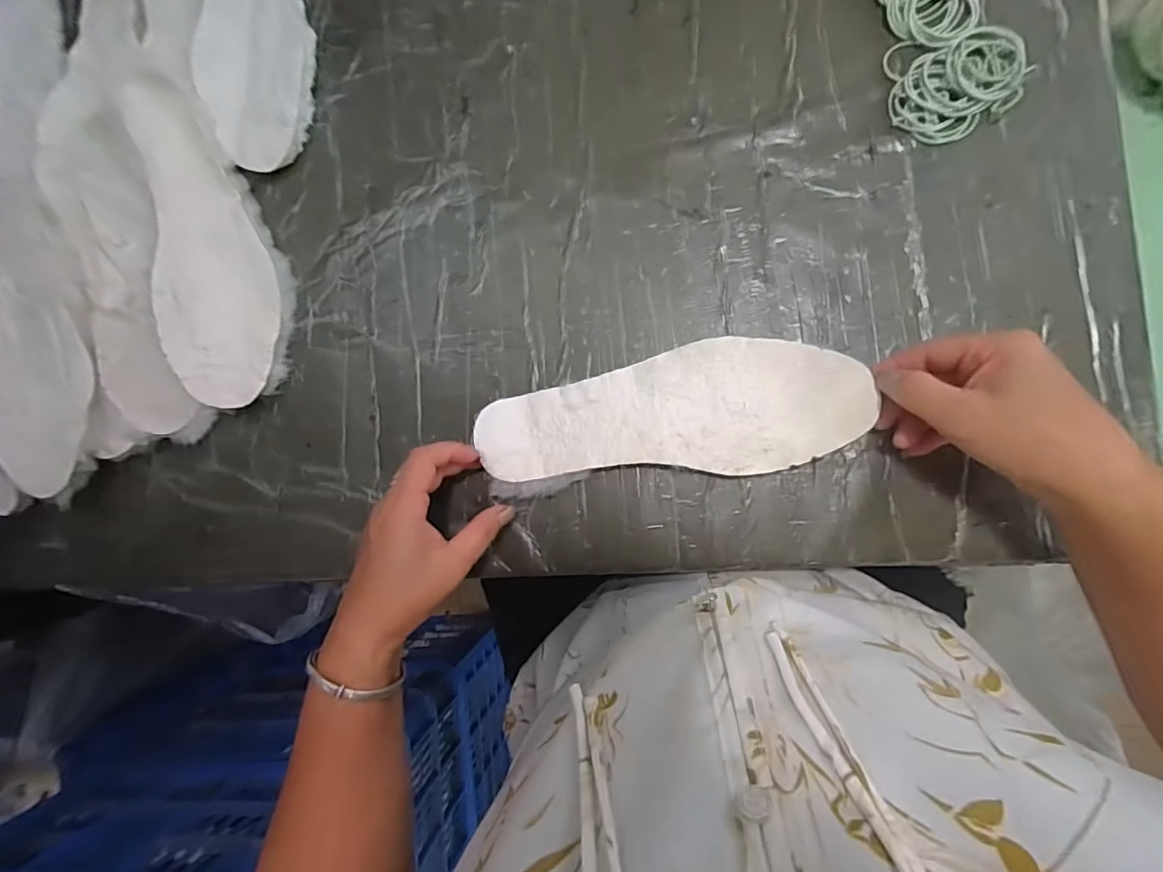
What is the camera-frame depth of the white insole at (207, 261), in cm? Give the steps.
Opposite edges: (161, 75), (217, 409)
Real span across the view ≈ 27.7 cm
Apparent span = √((217 − 161)² + (409 − 75)²) = 339 px
Focal length ≈ 500 px
Depth = focal length × real span ÷ apparent span = 500 × 27.7 ÷ 339 = 40.9 cm
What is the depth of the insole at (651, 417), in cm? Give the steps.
Opposite edges: (478, 414), (880, 407)
Real span across the view ≈ 28.2 cm
Apparent span = √((880 − 478)² + (414 − 407)²) = 402 px
Depth = focal length × real span ÷ apparent span = 500 × 28.2 ÷ 402 = 35.1 cm
